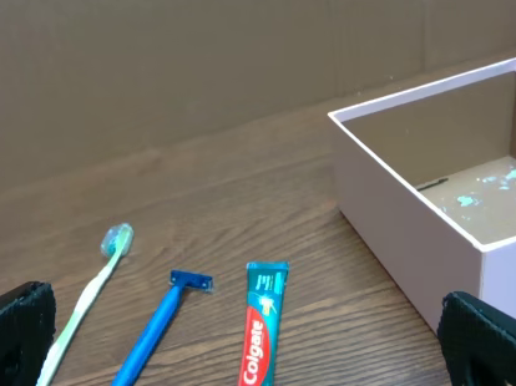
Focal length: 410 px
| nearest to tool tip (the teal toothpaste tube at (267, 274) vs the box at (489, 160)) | The teal toothpaste tube. |
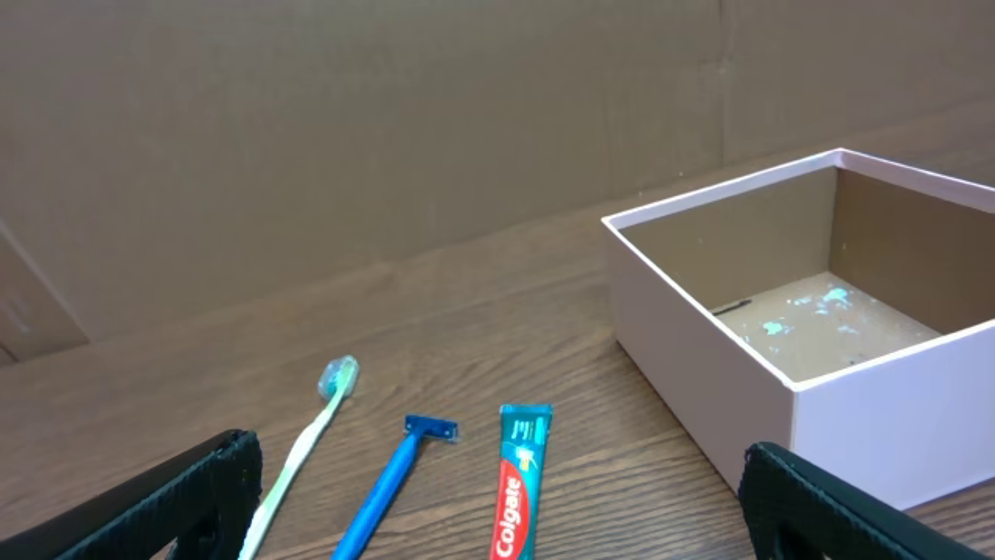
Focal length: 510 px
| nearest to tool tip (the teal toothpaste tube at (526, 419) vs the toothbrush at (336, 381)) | The teal toothpaste tube. |
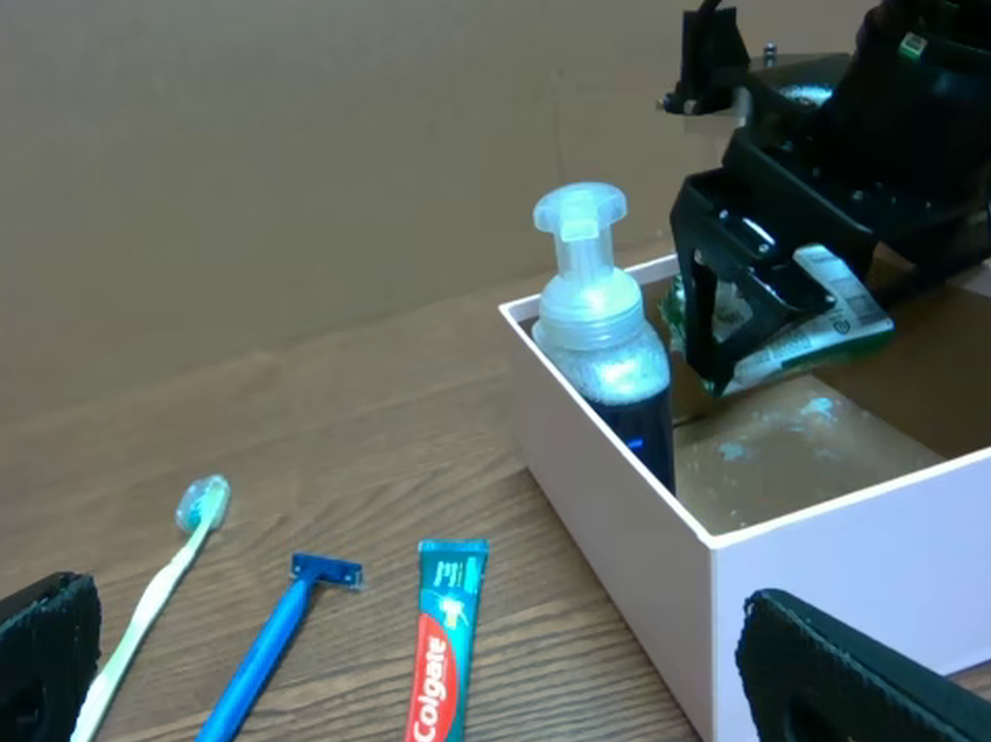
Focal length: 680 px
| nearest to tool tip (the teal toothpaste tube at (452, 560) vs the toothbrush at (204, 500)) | The teal toothpaste tube. |
